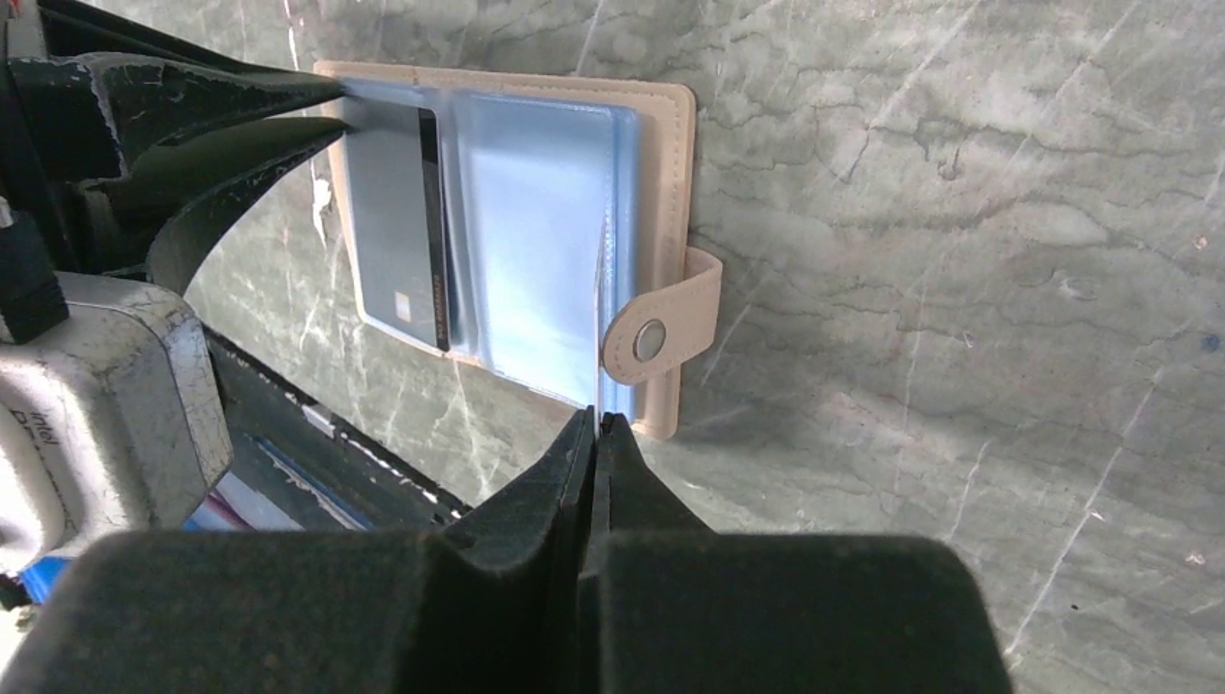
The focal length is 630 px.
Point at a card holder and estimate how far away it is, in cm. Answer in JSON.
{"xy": [652, 328], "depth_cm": 14.9}
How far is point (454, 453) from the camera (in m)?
0.28
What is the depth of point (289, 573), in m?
0.03
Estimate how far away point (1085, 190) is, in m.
0.12
